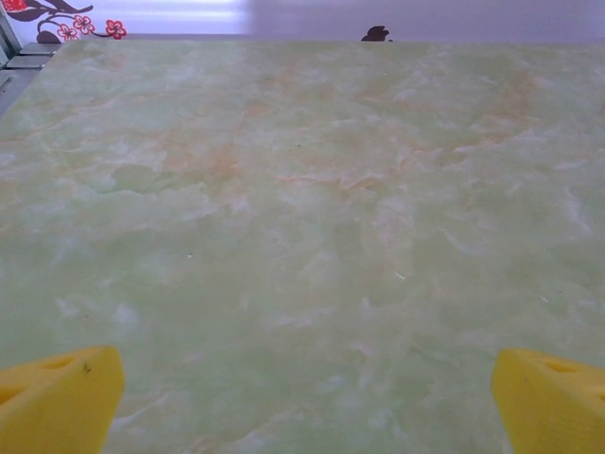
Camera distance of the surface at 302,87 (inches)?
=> 13 in
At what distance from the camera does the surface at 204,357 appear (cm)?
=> 16 cm
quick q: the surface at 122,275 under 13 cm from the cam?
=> no
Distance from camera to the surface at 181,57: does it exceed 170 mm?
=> yes
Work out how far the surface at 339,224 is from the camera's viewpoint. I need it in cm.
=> 22 cm
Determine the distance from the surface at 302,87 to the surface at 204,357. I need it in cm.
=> 24 cm
